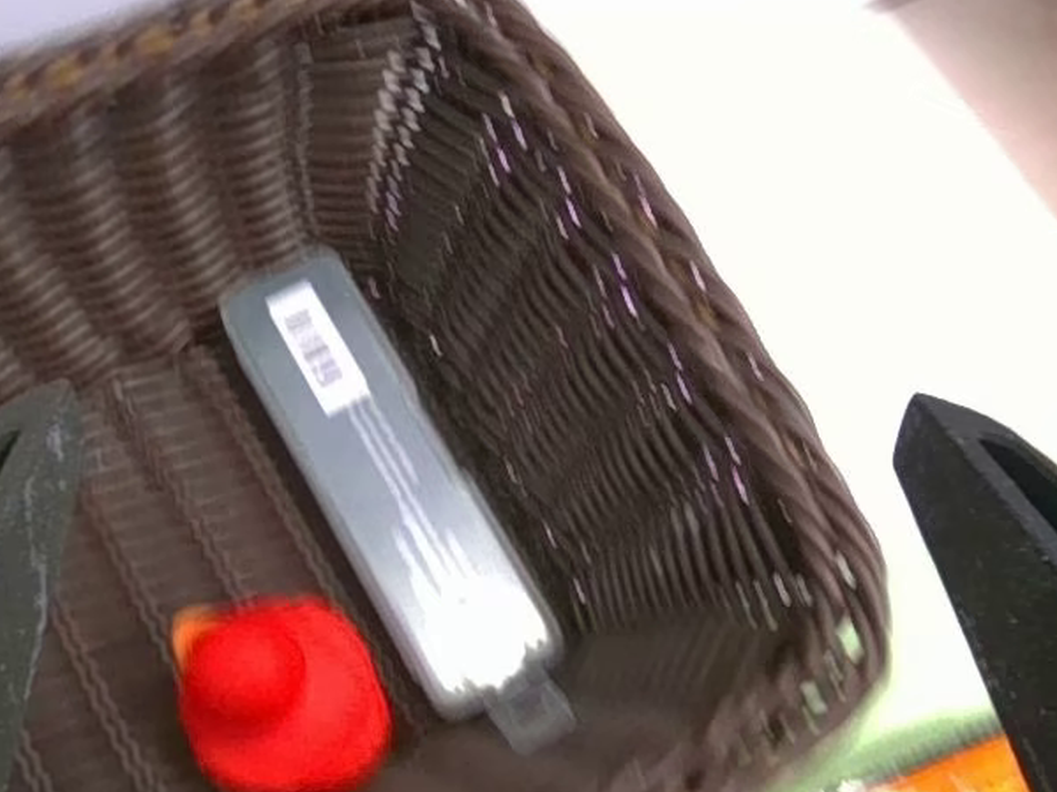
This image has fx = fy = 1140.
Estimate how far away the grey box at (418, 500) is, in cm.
29.1
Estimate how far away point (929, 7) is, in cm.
39.7
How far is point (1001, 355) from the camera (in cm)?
34.9
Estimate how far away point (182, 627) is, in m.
0.290
